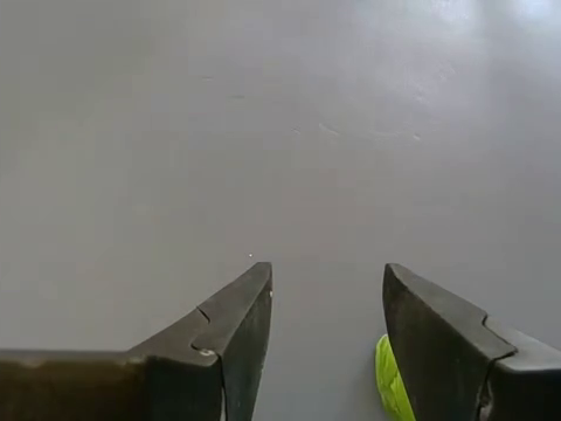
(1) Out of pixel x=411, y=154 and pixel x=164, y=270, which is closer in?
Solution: That's pixel x=164, y=270.
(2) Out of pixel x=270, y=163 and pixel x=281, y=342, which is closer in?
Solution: That's pixel x=281, y=342.
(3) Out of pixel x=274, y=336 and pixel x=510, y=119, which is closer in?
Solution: That's pixel x=274, y=336.
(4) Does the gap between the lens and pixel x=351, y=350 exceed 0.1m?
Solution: yes
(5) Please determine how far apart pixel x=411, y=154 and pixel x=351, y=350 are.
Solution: Best guess: 0.121m.
